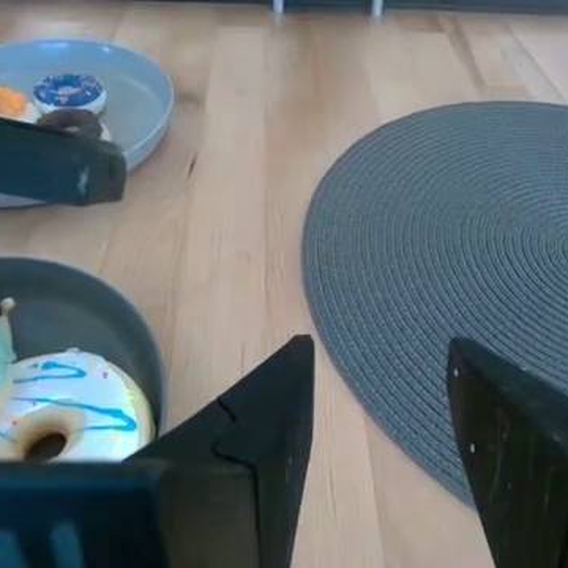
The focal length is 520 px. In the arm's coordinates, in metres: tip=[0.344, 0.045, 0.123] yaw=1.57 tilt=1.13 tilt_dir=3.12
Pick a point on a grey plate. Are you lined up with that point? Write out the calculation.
Grey plate: pixel (11, 65)
Spot straight below the gripper: (345, 559)
Offset right in the image ≈ -0.266 m
Offset up in the image ≈ 0.349 m
Image right, in the arm's axes = (cos(yaw), sin(yaw)) = (cos(1.57), sin(1.57)) = (0.001, 1.000)
Image up, in the arm's axes = (-sin(yaw), cos(yaw)) = (-1.000, 0.001)
Move = offset right * image right + offset up * image up = -0.266 * (0.001, 1.000) + 0.349 * (-1.000, 0.001) = (-0.349, -0.266) m
New position = tip + move = (0.344, 0.045) + (-0.349, -0.266) = (-0.005, -0.221) m
Length of the move = sqrt((-0.349)^2 + (-0.266)^2) = 0.439 m
Lined up (within 0.02 m)? 0.439 >= 0.02, so no
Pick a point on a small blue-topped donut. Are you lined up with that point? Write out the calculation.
Small blue-topped donut: pixel (68, 89)
Spot straight below the gripper: (345, 559)
Offset right in the image ≈ -0.202 m
Offset up in the image ≈ 0.302 m
Image right, in the arm's axes = (cos(yaw), sin(yaw)) = (cos(1.57), sin(1.57)) = (0.001, 1.000)
Image up, in the arm's axes = (-sin(yaw), cos(yaw)) = (-1.000, 0.001)
Move = offset right * image right + offset up * image up = -0.202 * (0.001, 1.000) + 0.302 * (-1.000, 0.001) = (-0.302, -0.202) m
New position = tip + move = (0.344, 0.045) + (-0.302, -0.202) = (0.042, -0.157) m
Length of the move = sqrt((-0.302)^2 + (-0.202)^2) = 0.363 m
Lined up (within 0.02 m)? 0.363 >= 0.02, so no
